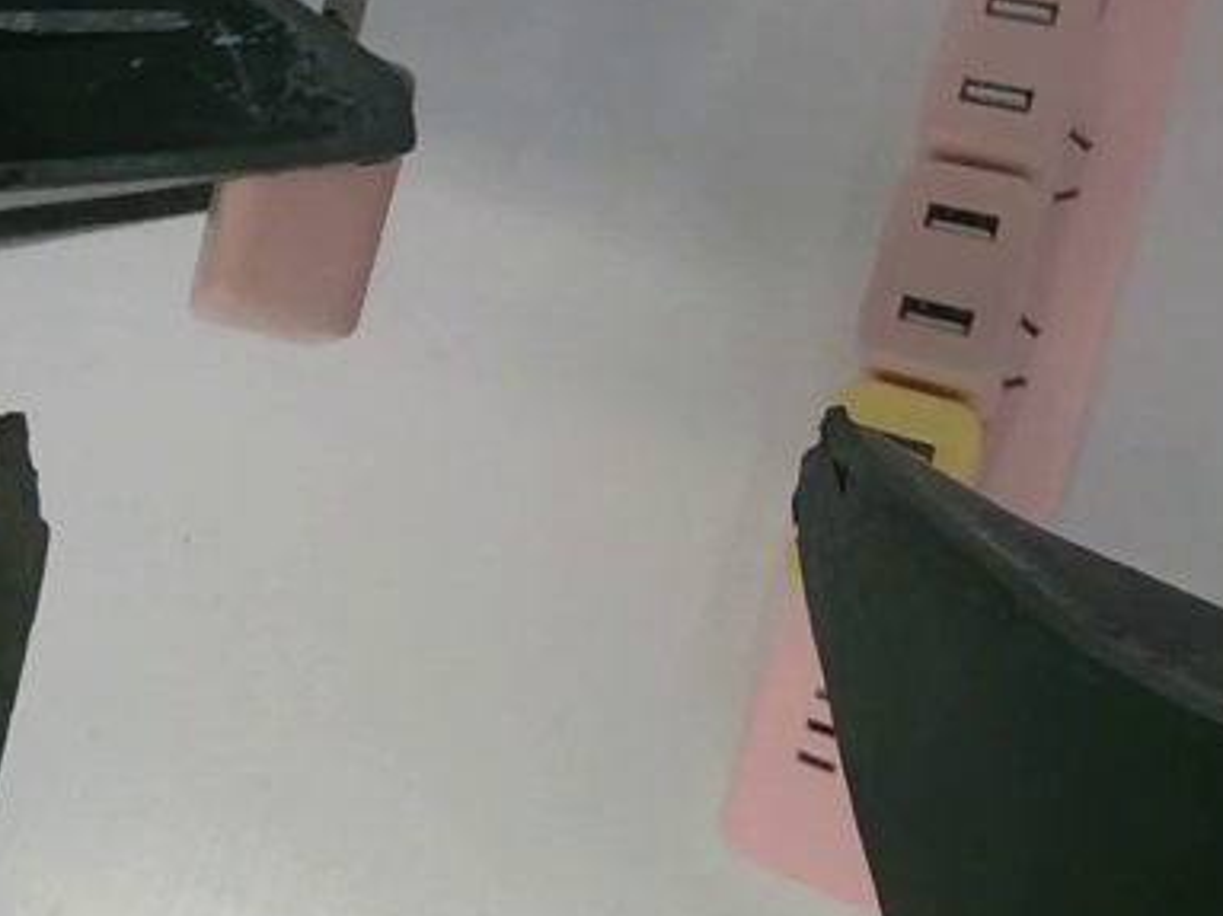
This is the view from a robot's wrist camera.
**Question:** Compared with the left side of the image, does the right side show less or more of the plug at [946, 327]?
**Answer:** More

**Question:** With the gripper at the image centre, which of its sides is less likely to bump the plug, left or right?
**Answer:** Left

